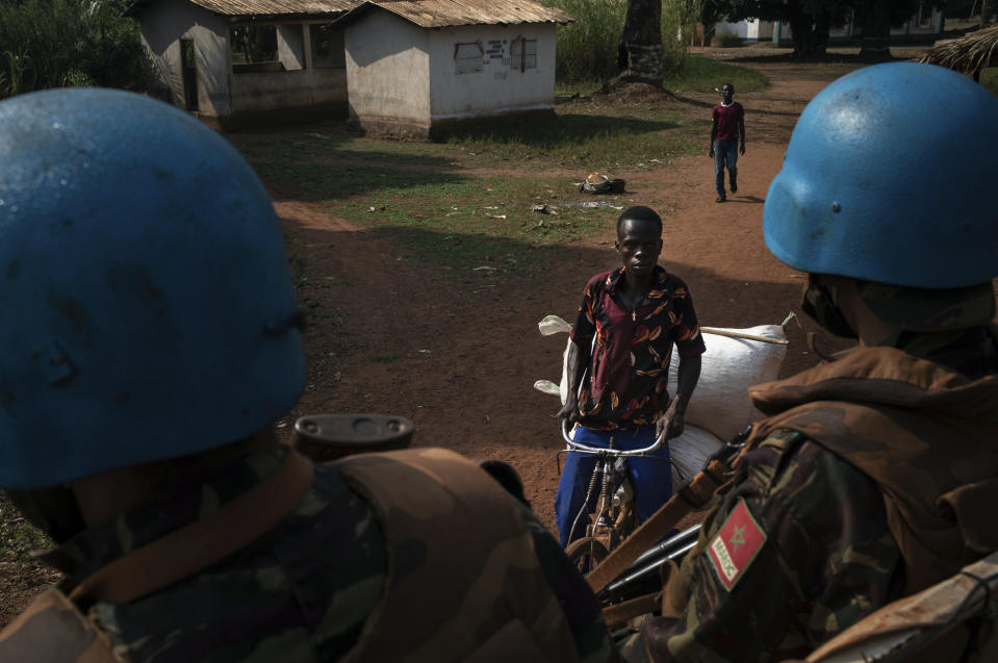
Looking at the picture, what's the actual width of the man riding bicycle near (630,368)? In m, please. 0.42 m.
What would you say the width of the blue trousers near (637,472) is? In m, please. 0.42 m.
